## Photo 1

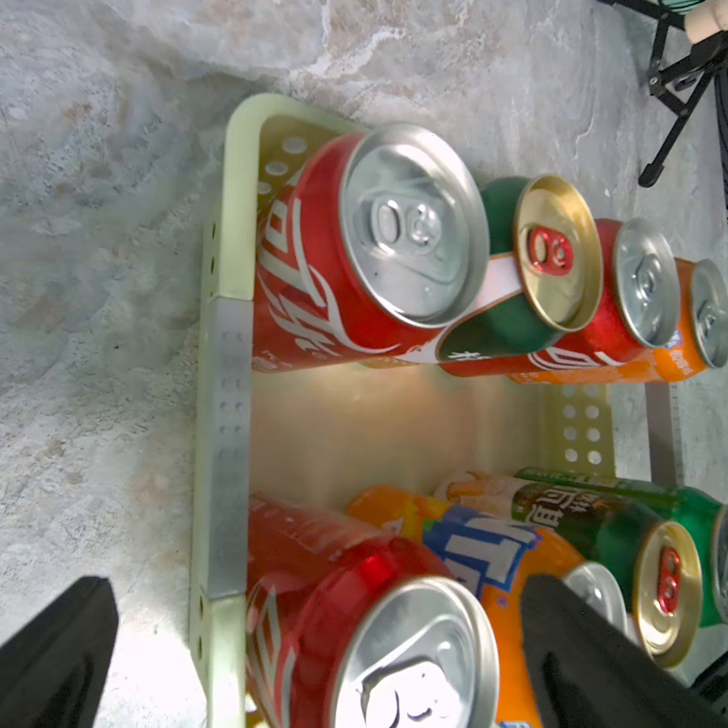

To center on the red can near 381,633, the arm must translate right.
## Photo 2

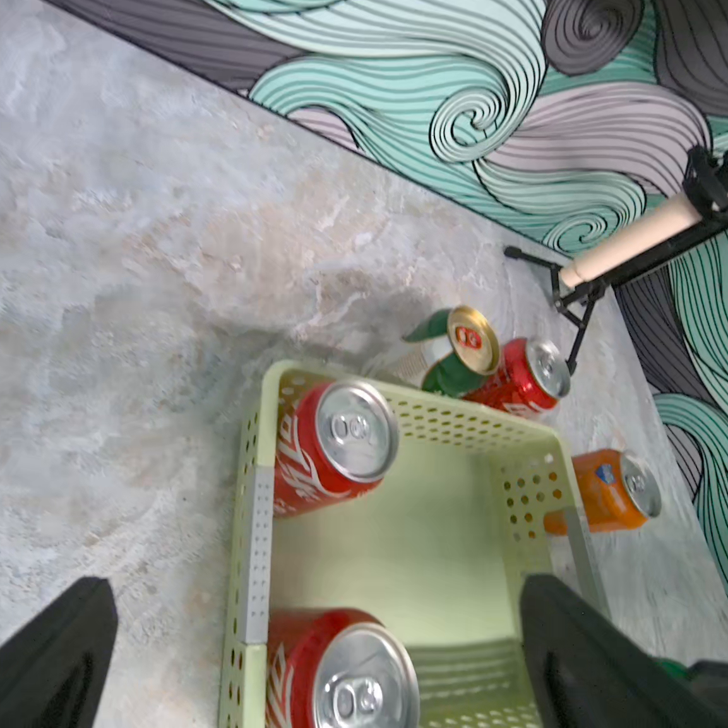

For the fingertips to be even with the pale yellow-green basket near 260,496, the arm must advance 4.3 in.
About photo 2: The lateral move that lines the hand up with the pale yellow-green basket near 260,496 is 1.2 in left.
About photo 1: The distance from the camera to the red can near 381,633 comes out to 4.1 in.
